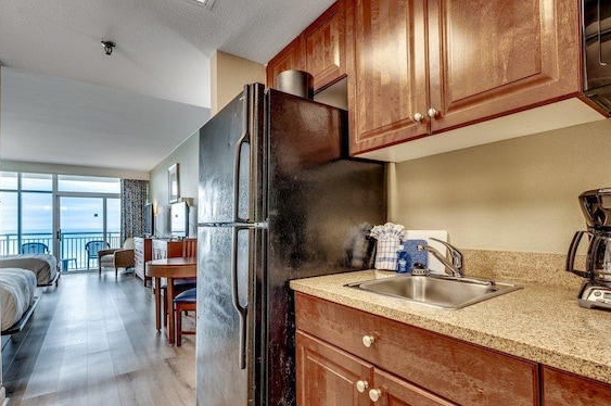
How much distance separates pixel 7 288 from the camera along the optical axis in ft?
9.11

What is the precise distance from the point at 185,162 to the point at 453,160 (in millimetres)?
5348

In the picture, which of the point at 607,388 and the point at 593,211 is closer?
the point at 607,388

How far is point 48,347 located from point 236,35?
3.22 meters

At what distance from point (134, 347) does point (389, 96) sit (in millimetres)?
3107

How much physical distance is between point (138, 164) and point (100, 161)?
30.5 inches

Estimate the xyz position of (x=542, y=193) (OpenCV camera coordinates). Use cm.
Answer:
(92, -3, 127)

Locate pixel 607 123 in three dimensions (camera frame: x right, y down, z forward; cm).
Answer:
(104, -27, 112)

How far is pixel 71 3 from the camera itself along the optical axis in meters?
1.69

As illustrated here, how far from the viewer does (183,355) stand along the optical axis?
286 centimetres

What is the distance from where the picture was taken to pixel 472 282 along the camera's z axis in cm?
129

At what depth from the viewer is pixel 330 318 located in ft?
3.90

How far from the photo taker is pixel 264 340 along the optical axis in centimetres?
135

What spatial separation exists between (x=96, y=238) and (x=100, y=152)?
122 inches

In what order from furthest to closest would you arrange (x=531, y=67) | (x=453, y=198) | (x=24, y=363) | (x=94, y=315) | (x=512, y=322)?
(x=94, y=315) > (x=24, y=363) > (x=453, y=198) > (x=531, y=67) > (x=512, y=322)

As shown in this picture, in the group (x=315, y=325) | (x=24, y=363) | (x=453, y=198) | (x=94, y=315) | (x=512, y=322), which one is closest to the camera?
(x=512, y=322)

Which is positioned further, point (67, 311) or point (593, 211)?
point (67, 311)

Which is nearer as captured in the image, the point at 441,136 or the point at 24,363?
the point at 441,136

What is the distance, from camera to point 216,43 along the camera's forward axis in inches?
82.7

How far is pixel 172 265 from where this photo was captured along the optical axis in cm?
294

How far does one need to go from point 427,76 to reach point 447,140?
296 mm

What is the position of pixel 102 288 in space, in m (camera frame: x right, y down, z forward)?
(-3.62, 1.53, 5.83)

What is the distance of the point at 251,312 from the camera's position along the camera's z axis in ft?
4.45
